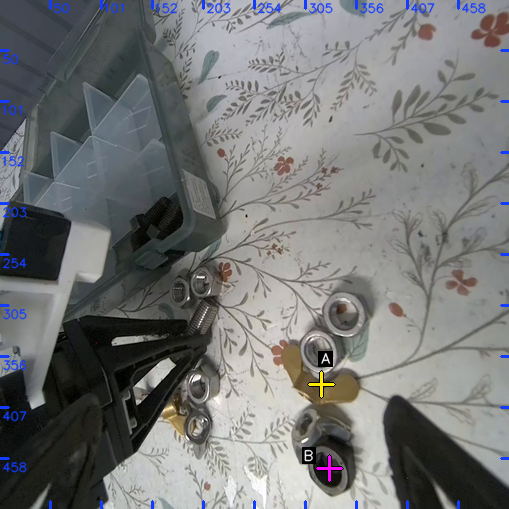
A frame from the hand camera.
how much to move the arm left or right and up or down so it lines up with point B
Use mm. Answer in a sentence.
Shift it 50 mm to the right and 88 mm down.

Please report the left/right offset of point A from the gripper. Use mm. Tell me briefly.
48 mm to the right or so.

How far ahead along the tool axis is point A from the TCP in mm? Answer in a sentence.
It's 54 mm.

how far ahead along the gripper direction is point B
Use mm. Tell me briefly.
Approximately 28 mm.

